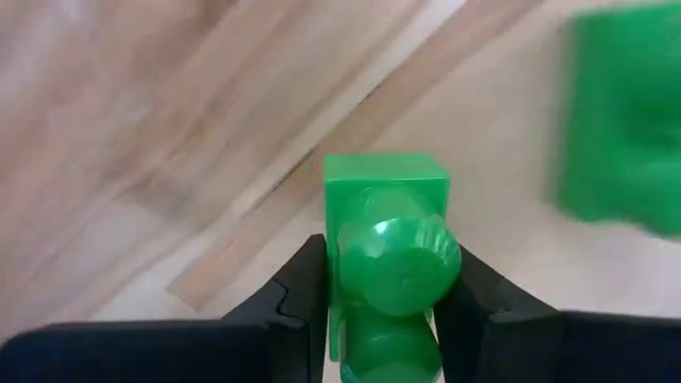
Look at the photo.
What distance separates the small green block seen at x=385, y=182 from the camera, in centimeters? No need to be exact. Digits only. 9
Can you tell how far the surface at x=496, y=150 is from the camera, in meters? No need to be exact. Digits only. 0.12
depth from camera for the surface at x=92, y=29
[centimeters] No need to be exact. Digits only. 10
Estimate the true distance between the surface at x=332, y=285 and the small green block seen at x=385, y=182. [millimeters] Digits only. 31
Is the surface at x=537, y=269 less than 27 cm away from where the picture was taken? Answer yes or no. Yes.
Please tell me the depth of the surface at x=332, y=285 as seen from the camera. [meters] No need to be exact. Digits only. 0.09
